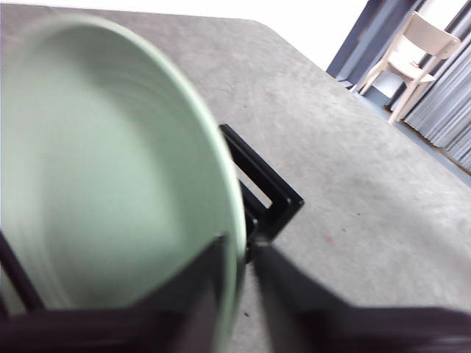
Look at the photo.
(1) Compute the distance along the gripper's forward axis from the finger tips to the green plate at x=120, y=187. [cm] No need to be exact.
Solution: 3 centimeters
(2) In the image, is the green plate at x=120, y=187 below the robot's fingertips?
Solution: no
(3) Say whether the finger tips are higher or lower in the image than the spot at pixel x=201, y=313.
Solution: higher
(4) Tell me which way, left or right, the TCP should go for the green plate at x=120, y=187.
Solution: left
